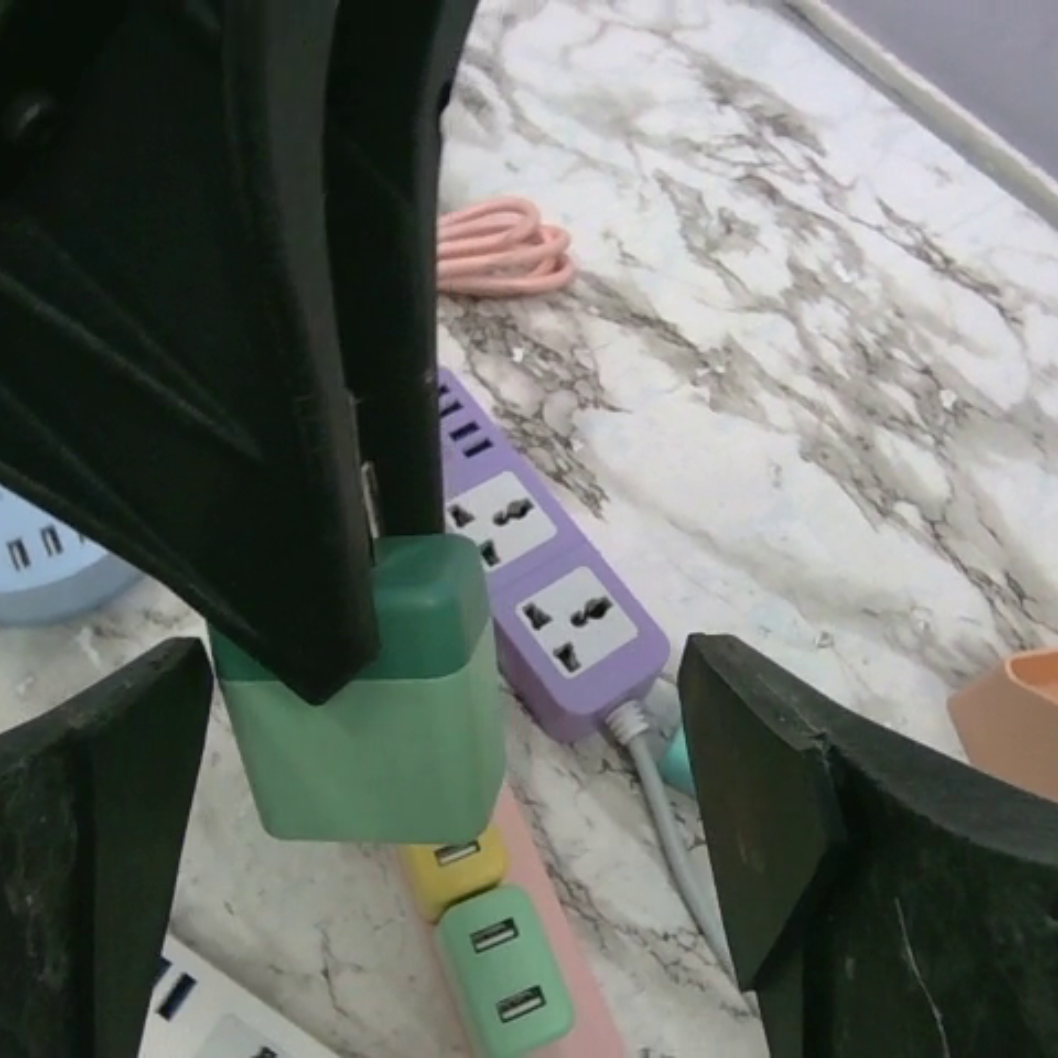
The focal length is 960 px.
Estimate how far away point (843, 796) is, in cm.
8.7
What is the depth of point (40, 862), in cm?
9.0
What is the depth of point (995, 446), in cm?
44.0
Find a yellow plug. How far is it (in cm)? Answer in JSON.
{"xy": [455, 871], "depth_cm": 25.9}
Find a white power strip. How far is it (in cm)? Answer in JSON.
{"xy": [195, 997], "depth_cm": 27.8}
